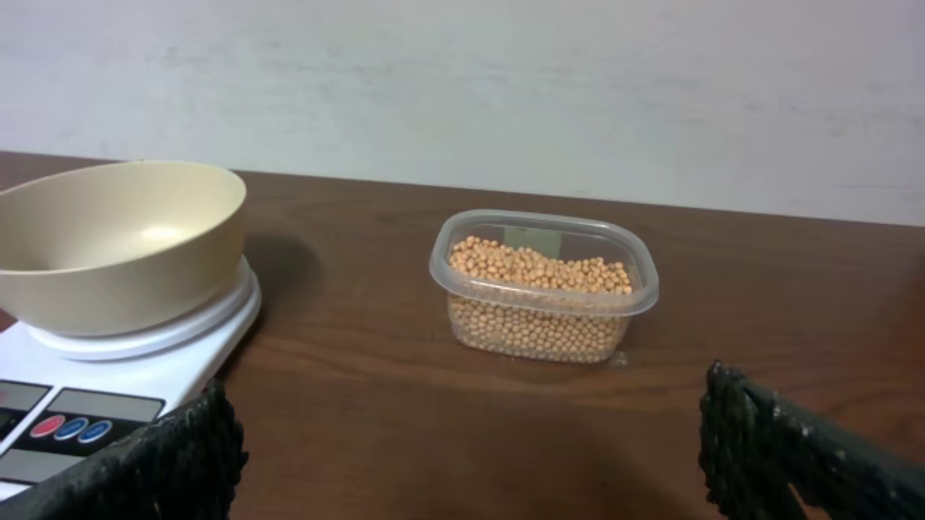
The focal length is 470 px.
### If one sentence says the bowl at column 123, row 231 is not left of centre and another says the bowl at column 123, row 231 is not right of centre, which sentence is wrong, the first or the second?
The first

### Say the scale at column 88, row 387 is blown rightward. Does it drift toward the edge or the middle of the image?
The middle

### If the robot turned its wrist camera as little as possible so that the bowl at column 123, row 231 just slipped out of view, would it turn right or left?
Right

